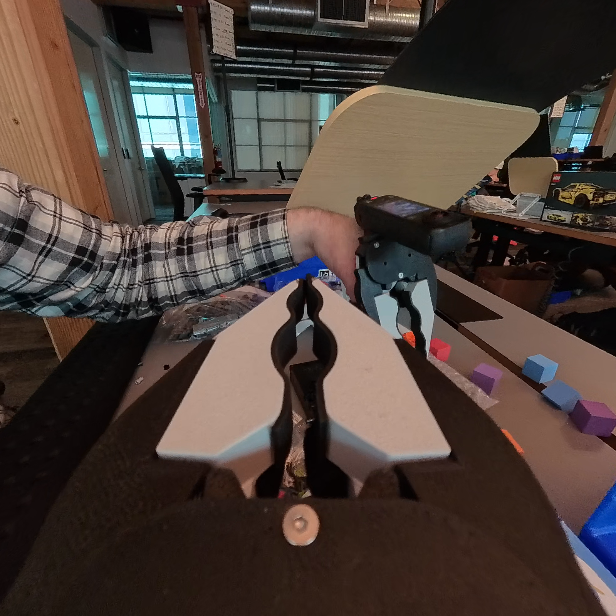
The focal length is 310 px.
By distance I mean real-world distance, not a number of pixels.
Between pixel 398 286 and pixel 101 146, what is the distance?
17.041 ft

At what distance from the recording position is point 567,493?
10.56 inches

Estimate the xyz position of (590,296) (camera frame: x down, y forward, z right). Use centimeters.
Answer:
(-9.5, 255.8, 230.9)

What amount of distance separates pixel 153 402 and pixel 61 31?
102.8 cm

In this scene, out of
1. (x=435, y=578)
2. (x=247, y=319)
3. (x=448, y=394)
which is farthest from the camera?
(x=247, y=319)

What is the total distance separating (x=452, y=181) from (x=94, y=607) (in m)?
0.576

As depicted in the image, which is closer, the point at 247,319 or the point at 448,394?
the point at 448,394

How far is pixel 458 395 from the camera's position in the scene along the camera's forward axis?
3.05 inches

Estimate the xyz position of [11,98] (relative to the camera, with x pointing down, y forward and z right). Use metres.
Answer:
(-0.424, 0.624, -0.599)

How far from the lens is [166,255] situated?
39.8cm

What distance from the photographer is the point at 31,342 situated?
1880mm

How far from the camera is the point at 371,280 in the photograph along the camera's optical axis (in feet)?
1.035

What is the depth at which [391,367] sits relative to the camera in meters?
0.085

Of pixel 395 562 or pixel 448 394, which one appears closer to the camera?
pixel 395 562

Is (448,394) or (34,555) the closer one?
(34,555)

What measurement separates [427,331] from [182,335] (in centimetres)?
36.2

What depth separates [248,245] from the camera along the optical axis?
1.248 ft

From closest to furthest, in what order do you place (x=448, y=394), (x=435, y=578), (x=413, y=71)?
(x=435, y=578), (x=448, y=394), (x=413, y=71)

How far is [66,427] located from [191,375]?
1.039 feet

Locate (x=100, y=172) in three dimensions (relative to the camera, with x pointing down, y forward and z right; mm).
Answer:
(-367, 834, -558)

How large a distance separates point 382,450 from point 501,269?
276.9 centimetres

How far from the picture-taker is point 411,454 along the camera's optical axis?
0.210ft

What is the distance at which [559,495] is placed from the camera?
0.874ft
